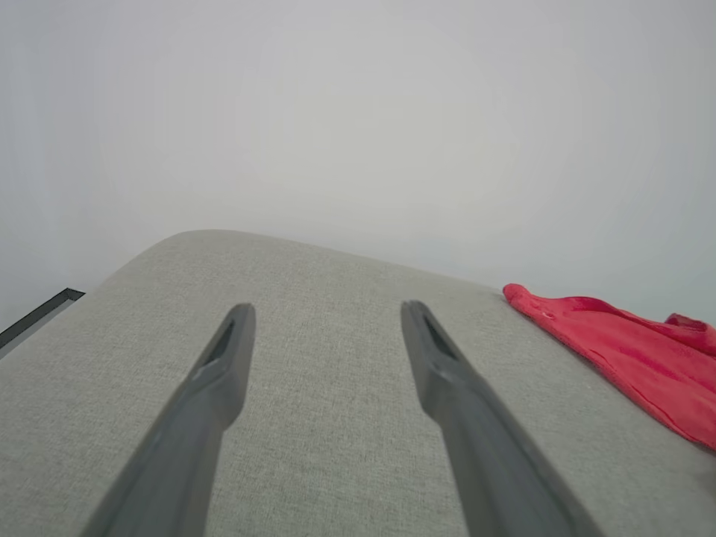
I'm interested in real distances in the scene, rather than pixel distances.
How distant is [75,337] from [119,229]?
472mm

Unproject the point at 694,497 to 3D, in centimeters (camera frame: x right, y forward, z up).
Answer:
(22.2, 24.6, -15.2)

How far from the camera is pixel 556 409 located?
0.942 feet

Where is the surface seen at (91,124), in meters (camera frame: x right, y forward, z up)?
(-0.444, 0.561, 0.241)

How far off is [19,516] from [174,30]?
22.40 inches

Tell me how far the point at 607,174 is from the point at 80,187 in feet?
2.863

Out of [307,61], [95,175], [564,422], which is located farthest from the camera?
[95,175]

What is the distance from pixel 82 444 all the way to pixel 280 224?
1.472 ft

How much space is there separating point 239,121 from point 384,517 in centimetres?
53.0

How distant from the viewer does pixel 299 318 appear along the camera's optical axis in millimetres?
327

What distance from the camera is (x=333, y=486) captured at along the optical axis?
210 millimetres

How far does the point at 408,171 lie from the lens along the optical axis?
0.554 m

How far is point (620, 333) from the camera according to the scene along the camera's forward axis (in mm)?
381

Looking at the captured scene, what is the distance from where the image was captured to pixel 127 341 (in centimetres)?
27.3

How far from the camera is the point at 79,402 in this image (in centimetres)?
22.2

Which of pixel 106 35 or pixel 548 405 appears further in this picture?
pixel 106 35

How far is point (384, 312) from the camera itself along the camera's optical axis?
0.356m

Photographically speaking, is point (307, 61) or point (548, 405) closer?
point (548, 405)

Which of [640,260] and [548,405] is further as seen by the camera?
[640,260]

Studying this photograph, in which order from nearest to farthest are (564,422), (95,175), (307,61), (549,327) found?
(564,422)
(549,327)
(307,61)
(95,175)

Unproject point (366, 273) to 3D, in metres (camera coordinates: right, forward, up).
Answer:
(0.009, 0.421, -0.005)

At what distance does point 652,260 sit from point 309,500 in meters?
0.657

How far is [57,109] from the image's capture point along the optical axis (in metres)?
0.554
